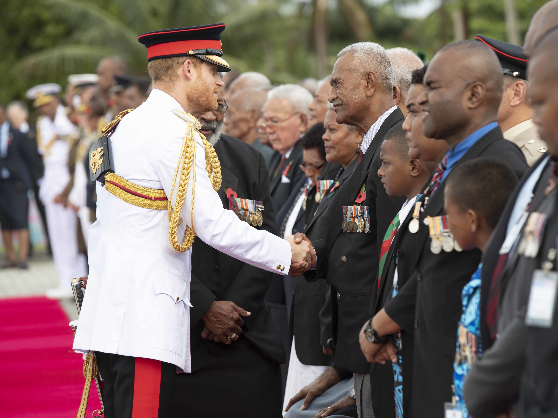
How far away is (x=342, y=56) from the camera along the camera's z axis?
738 cm

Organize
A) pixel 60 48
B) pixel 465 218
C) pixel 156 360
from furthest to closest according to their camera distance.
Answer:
1. pixel 60 48
2. pixel 156 360
3. pixel 465 218

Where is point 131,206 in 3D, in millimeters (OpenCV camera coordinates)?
(-628, -12, 5988)

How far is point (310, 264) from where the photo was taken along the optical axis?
6.96 meters

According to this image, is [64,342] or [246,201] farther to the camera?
[64,342]

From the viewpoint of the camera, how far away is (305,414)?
293 inches

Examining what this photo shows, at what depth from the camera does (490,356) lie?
3.73 metres

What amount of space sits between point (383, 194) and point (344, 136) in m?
1.63

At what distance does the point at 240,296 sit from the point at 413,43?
58.0 metres

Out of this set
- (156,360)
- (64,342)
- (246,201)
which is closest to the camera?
(156,360)

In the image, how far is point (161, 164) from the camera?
6000mm

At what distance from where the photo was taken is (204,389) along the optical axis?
717 cm

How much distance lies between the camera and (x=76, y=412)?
10.3m

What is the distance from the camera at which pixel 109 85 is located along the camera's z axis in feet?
59.0

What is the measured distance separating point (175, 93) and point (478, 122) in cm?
194

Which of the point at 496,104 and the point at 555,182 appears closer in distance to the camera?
the point at 555,182

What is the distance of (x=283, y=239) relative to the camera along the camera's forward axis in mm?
6933

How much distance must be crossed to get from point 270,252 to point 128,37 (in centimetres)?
4376

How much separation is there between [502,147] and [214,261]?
9.00 feet

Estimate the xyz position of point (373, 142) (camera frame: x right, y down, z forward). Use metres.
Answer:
(0.47, -0.33, 6.99)

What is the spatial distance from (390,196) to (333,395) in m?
1.53

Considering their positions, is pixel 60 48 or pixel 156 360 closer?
pixel 156 360

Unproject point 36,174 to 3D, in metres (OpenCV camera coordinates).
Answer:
(-4.46, -0.64, 25.81)
